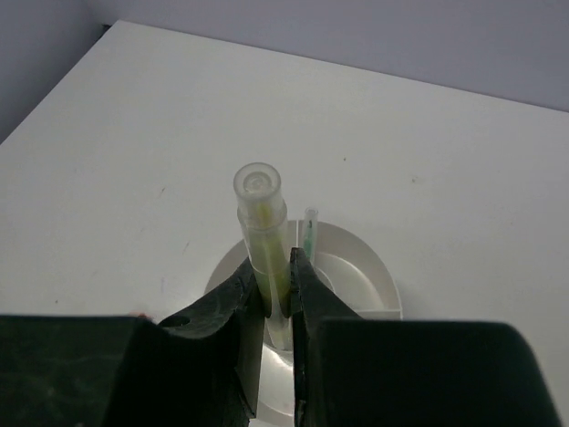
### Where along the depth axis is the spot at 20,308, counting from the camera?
40.6 cm

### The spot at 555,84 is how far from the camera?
37.4 cm

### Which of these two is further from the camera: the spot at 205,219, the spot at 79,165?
The spot at 79,165

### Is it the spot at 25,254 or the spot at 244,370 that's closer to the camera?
The spot at 244,370

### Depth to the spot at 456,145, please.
40.3 cm

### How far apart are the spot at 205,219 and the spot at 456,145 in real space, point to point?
30.1 cm

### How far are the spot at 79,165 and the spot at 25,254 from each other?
13.1 cm

